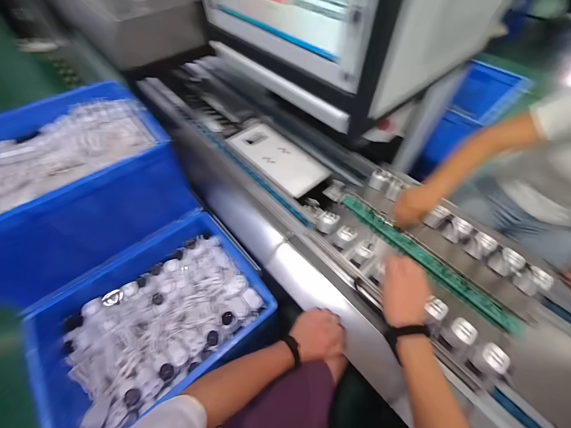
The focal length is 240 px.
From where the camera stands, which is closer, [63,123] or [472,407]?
[472,407]

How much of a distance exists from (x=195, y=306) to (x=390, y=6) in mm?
838

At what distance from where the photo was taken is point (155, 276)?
0.767 metres

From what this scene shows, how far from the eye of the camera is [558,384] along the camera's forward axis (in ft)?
1.669

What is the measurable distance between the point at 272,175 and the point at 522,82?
125.9 centimetres

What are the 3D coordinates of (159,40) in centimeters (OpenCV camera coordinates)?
(-48.7, -67.2, 93.7)

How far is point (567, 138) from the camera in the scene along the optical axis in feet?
1.867

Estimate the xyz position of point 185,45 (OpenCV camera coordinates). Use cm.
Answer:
(-41.7, -70.1, 100.9)

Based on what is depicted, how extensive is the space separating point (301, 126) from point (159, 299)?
80.4 cm

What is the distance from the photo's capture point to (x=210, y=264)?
30.77 inches

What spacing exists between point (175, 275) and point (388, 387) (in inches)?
25.55

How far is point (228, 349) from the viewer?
0.595 meters

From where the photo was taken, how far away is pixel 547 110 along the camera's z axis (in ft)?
1.867

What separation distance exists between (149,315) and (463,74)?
1308 millimetres

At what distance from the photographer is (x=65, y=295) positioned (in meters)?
0.665

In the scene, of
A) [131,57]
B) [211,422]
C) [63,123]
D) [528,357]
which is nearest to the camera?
[211,422]

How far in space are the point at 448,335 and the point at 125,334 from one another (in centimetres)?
80.1

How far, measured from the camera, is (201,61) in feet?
4.231

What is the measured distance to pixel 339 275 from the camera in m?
0.618

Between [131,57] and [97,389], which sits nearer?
[97,389]

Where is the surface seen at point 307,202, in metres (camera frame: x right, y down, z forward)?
(0.071, -0.036, 0.788)

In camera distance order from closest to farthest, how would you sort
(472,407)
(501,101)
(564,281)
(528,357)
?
1. (472,407)
2. (528,357)
3. (564,281)
4. (501,101)

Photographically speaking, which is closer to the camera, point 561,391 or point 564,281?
point 561,391
